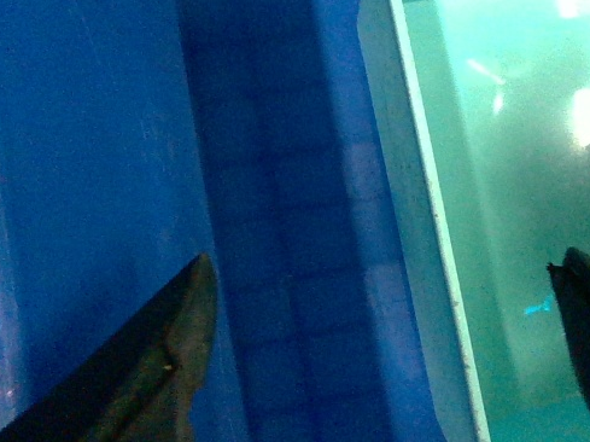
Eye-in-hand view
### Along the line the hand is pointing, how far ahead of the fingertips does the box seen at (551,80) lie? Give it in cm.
~17.2 cm

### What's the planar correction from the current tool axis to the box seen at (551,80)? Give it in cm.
10.3 cm to the right / 2.4 cm down

